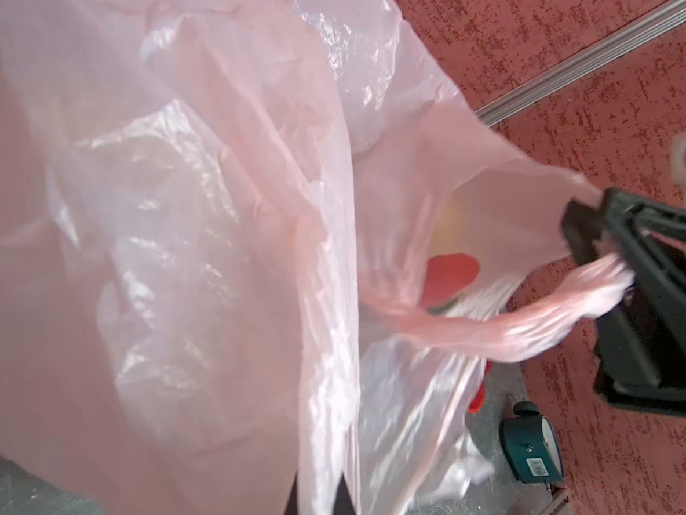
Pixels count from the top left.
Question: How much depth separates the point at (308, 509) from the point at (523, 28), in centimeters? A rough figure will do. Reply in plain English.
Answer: It's 66cm deeper.

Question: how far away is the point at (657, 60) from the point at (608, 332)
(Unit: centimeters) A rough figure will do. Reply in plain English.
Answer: Straight line: 82cm.

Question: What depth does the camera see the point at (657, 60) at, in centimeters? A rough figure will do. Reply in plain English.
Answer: Around 76cm.

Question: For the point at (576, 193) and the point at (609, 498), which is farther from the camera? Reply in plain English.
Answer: The point at (609, 498).

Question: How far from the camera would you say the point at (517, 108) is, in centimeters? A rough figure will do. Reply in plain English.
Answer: About 90cm.

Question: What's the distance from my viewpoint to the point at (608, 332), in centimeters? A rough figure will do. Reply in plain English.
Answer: Approximately 18cm.

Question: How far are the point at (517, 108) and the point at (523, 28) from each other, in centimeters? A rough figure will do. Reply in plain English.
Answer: 19cm or so.

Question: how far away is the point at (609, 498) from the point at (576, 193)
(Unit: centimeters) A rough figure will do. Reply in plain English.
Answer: About 74cm.

